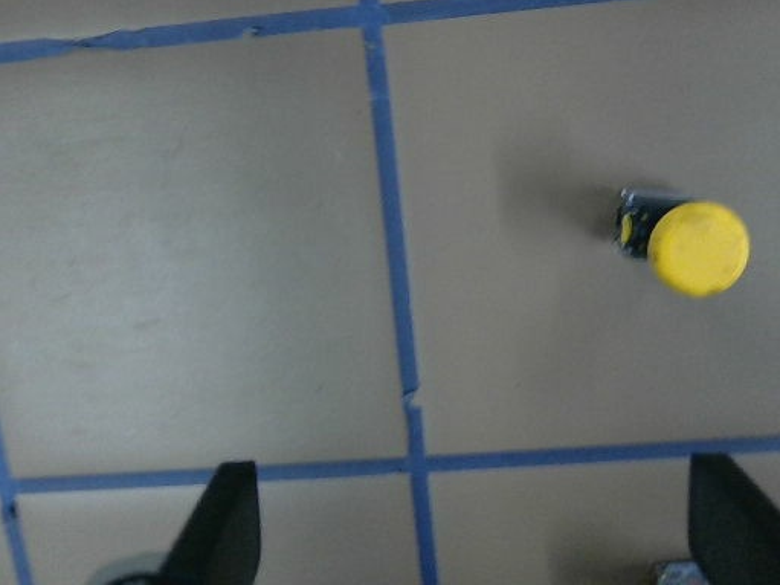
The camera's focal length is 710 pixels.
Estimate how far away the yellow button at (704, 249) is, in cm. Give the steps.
Actual span ≈ 3.9 cm
Edges: (652, 232), (746, 263)
Apparent span = √((746 - 652)² + (263 - 232)²) = 99 px
Depth = focal length × actual span / apparent span = 710 × 3.9 / 99 = 28.0 cm
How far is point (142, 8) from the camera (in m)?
0.347
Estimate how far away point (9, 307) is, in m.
0.383
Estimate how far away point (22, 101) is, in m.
0.360
